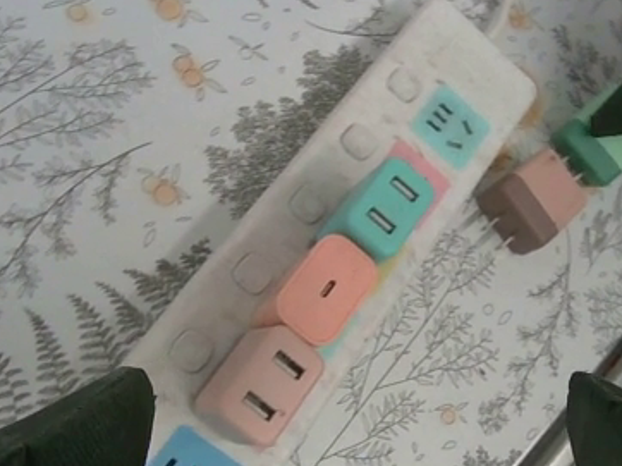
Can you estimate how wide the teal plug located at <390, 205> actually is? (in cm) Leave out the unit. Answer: 2.8
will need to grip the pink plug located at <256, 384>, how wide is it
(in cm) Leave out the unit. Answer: 4.1
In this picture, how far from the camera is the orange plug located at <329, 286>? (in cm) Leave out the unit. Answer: 25.6
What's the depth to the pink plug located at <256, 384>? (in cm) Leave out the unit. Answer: 23.4
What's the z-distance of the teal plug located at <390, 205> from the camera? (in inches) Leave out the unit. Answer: 10.5
